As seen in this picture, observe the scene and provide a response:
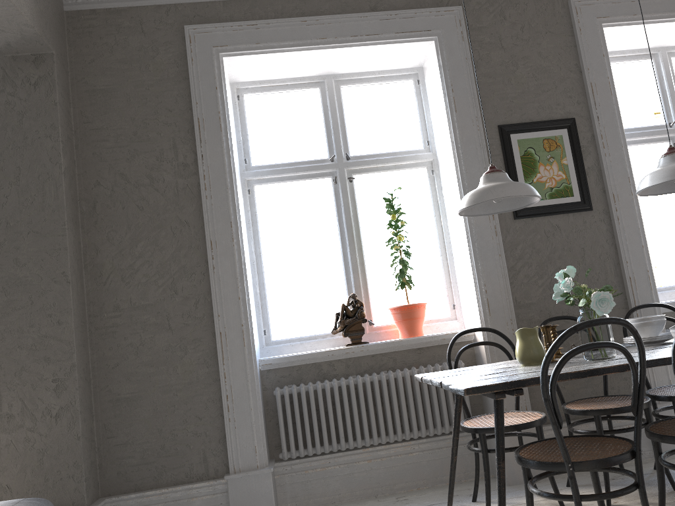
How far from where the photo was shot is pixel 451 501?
2832mm

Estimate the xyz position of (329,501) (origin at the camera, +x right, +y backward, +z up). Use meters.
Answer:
(-0.20, -3.46, -1.48)

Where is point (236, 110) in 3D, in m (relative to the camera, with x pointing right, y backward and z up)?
(-0.85, -3.94, 0.96)

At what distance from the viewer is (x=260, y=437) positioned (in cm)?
327

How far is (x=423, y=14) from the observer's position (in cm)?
376

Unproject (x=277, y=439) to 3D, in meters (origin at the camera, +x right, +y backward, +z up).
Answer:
(-0.51, -3.51, -1.12)

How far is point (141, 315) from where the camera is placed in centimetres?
333

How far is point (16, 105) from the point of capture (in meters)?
3.23

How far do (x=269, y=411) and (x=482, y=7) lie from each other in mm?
2924

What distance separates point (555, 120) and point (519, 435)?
6.48 feet

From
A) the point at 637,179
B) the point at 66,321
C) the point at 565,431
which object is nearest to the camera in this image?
the point at 66,321

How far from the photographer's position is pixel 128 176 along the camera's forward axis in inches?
135

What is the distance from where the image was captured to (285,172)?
3913 mm

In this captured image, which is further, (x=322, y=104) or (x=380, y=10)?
(x=322, y=104)

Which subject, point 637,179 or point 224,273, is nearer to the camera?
point 224,273

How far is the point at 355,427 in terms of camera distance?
11.4 ft

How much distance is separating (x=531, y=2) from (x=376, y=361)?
8.45ft

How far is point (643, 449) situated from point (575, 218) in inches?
56.9

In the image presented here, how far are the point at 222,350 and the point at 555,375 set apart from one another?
6.50 feet

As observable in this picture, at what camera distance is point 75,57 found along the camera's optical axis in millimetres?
3511

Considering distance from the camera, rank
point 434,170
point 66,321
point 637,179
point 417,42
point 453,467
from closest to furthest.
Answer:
point 453,467
point 66,321
point 417,42
point 434,170
point 637,179

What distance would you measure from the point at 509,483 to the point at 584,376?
1.45m

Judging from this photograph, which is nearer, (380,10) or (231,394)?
(231,394)
